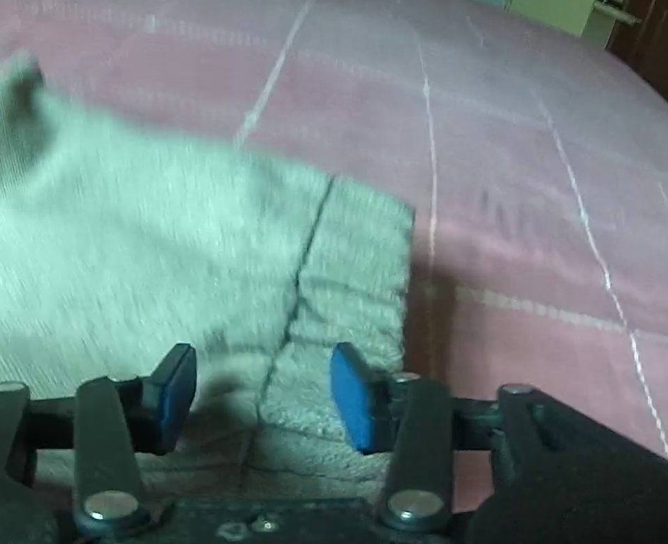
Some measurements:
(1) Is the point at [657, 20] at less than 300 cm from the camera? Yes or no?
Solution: Yes.
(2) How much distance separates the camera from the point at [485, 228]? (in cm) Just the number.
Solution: 35
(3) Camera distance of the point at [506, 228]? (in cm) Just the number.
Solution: 35
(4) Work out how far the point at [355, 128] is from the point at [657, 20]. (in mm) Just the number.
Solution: 2422
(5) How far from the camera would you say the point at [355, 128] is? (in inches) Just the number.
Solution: 17
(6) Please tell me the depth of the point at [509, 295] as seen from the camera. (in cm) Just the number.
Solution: 30
